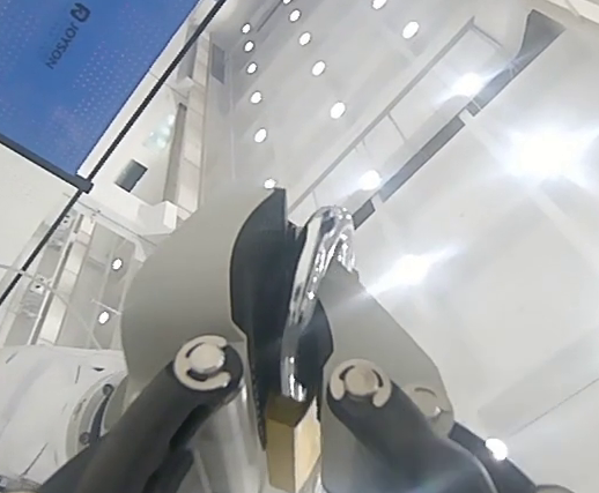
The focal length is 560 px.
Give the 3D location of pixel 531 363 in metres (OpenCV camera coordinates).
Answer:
(2.269, 1.142, 5.366)

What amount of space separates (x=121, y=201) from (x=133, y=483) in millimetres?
7585

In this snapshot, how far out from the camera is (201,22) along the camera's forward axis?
2835 millimetres

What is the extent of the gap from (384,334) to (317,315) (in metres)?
0.015

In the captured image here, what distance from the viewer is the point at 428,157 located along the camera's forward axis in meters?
6.976

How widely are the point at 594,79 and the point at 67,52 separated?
5.351 metres

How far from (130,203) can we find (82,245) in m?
0.827

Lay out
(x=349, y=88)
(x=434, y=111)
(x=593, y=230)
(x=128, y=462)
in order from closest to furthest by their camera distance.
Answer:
(x=128, y=462) → (x=593, y=230) → (x=434, y=111) → (x=349, y=88)

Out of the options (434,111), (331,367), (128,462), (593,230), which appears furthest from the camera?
(434,111)

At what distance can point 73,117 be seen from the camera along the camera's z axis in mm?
3064

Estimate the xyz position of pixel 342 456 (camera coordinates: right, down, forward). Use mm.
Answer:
(7, 34, 90)

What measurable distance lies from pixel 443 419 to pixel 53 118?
3360 mm

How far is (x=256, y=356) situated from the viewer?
11.2 cm

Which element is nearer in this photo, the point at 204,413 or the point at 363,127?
the point at 204,413

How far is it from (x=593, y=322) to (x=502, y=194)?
167.6 centimetres

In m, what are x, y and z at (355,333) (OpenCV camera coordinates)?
(0.011, 0.017, 0.107)

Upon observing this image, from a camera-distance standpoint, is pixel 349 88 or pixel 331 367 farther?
pixel 349 88

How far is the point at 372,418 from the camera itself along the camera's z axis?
0.086 m

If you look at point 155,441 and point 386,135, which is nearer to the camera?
point 155,441

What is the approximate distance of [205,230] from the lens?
0.114 meters

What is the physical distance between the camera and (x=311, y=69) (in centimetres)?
888.4

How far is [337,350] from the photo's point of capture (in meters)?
0.102

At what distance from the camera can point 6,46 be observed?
2.827 metres
